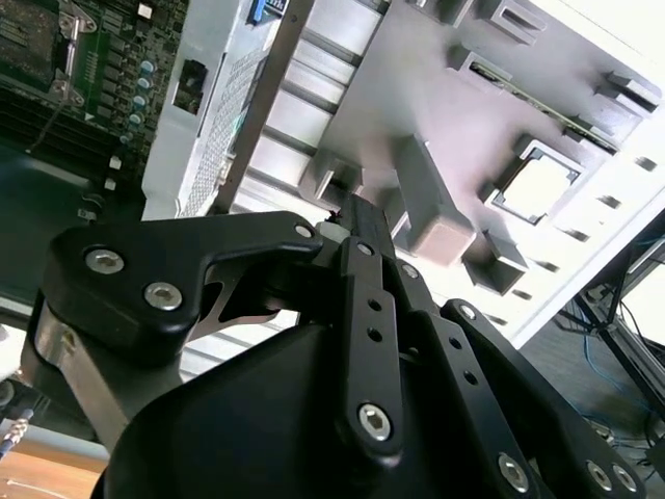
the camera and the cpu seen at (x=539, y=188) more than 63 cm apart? no
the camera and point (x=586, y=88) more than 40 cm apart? no
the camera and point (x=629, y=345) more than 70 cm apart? yes
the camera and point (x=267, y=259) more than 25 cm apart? no
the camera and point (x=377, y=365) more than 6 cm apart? yes
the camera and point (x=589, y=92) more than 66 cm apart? no
